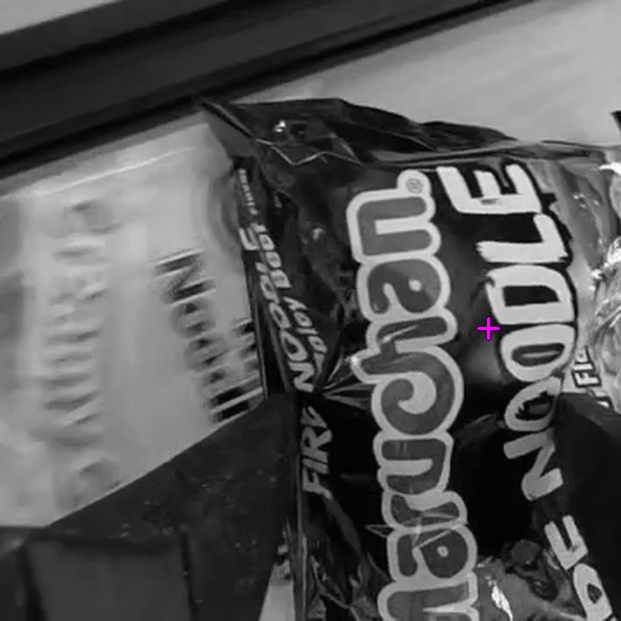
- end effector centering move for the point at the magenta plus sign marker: right: 0.9 centimeters, up: 2.3 centimeters
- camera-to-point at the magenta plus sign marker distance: 9.0 centimeters
